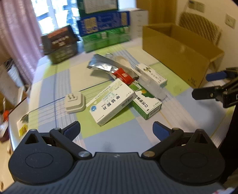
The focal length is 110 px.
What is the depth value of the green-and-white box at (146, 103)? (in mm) 282 millimeters.
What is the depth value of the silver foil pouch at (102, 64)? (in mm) 366 millimeters.
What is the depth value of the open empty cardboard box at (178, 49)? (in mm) 318 millimeters.
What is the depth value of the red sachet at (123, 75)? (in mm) 333 millimeters.
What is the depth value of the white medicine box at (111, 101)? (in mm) 283 millimeters.
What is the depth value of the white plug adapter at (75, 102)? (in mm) 313 millimeters.
